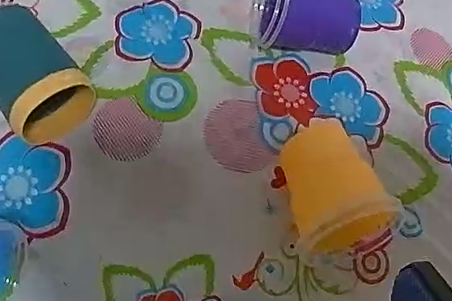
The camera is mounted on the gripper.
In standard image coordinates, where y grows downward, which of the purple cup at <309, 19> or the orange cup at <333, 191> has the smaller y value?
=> the purple cup
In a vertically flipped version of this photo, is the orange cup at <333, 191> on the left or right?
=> right
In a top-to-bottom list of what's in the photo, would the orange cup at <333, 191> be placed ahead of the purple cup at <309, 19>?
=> no
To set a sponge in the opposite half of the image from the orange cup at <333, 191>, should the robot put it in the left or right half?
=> left
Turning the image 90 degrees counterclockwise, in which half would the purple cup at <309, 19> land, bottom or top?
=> top
